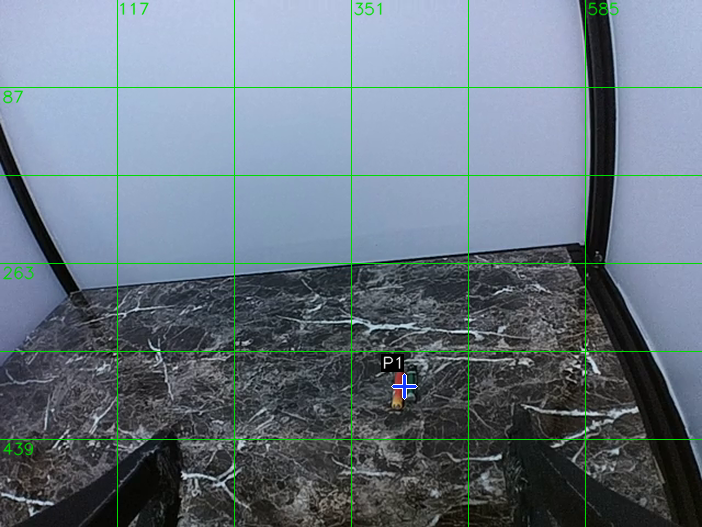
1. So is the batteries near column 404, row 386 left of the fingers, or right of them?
Should be right.
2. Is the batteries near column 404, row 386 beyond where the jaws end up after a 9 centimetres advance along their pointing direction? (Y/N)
Y
